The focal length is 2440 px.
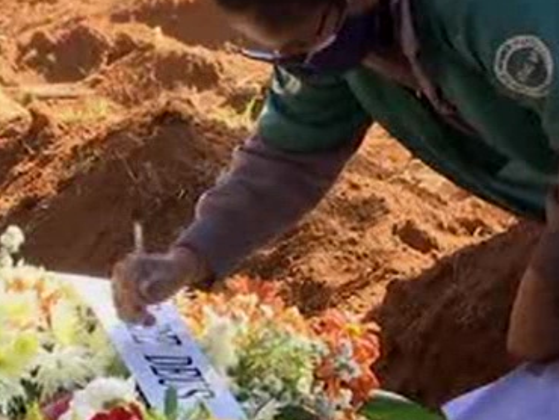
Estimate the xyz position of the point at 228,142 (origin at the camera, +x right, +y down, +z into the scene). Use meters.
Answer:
(-0.14, -0.19, 6.90)

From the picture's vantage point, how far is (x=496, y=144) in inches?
148

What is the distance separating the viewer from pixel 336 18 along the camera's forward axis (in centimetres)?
341

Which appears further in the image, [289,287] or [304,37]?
[289,287]

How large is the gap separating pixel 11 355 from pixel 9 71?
5961 millimetres

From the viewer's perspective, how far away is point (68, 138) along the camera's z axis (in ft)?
24.3

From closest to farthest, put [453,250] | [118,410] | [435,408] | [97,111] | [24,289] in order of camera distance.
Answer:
1. [118,410]
2. [24,289]
3. [435,408]
4. [453,250]
5. [97,111]

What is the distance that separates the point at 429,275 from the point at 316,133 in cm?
202

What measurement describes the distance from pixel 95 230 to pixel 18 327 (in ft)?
10.4

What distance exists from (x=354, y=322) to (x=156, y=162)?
110 inches

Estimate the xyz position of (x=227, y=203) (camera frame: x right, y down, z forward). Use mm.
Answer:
(-87, -11, 4063)

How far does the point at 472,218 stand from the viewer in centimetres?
694

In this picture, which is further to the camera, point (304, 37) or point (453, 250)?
point (453, 250)

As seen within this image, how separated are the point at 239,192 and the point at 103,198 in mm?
2787

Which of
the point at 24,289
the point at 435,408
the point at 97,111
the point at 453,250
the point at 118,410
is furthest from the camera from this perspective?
the point at 97,111

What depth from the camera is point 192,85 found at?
8.65 m

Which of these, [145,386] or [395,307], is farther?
[395,307]

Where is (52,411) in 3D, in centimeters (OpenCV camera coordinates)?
(-32, 28, 337)

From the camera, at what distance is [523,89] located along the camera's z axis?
11.2 ft

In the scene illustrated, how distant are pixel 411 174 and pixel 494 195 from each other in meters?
3.26

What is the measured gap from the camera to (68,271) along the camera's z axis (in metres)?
6.67

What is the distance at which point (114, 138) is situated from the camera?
7.05 meters

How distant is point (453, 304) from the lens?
584 cm
